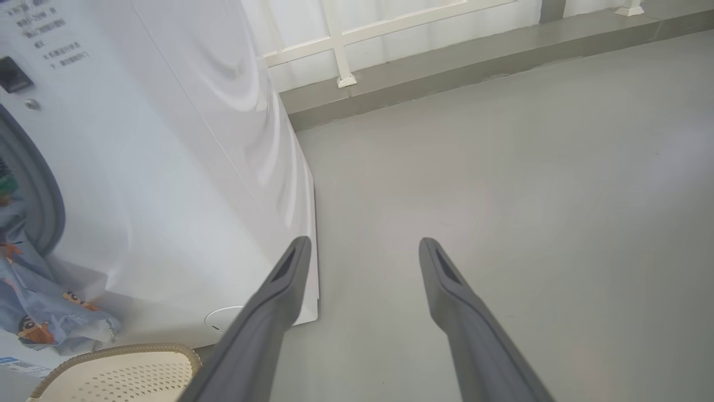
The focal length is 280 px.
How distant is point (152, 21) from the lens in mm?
214

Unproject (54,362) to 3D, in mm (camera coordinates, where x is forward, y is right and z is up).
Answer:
(452, -534, -246)

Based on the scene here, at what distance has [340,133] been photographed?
3.253 feet

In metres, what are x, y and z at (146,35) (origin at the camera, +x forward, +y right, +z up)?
(0.205, -0.164, 0.148)

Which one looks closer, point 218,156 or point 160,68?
point 160,68

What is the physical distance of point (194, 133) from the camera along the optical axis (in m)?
0.24

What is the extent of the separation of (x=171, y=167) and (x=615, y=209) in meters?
0.75

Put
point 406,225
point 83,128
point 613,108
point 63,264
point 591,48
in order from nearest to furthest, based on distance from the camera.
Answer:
point 83,128, point 63,264, point 406,225, point 613,108, point 591,48

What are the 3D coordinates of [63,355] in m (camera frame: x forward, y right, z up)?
(0.438, -0.500, -0.224)

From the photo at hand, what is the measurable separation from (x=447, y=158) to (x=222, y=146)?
628 mm

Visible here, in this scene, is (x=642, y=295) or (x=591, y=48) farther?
(x=591, y=48)

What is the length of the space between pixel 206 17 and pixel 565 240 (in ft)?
2.25

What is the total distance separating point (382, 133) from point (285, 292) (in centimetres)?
91.9

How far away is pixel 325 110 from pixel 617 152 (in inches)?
34.97

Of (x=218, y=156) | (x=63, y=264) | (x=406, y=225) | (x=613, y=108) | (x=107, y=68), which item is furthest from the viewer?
(x=613, y=108)

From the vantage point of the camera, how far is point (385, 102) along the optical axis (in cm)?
102.9

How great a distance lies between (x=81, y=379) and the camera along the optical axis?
16.16 inches

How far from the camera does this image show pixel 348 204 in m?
0.73

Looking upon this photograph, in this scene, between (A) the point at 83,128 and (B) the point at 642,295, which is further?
(B) the point at 642,295

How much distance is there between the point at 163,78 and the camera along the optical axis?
0.712 feet

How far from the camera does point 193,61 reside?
27.1 cm

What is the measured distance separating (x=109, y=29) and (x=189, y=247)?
21.2 centimetres

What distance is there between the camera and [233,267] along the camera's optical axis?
13.70 inches
